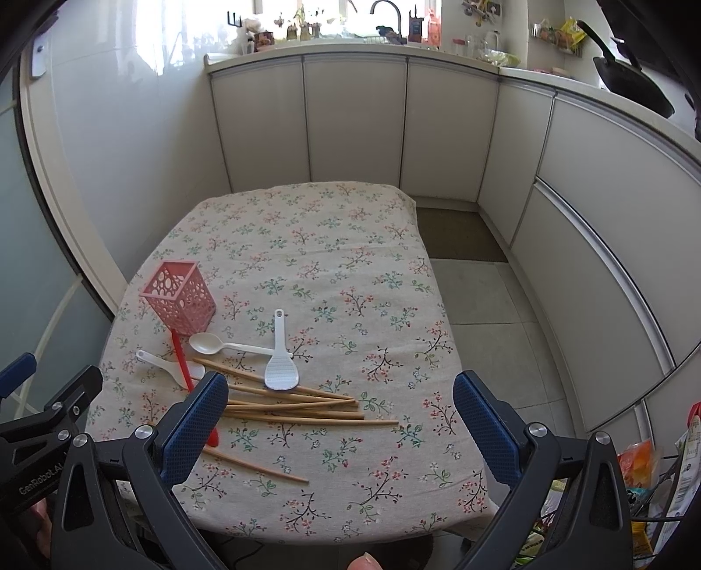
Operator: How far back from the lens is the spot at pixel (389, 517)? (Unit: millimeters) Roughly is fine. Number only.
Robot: 218
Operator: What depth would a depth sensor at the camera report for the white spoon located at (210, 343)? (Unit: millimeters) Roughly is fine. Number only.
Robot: 370
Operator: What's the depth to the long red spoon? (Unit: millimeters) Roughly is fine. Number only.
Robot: 332
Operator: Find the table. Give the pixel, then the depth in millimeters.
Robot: (307, 246), 534 mm
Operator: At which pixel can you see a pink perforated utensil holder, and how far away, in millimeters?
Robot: (182, 296), 323 mm
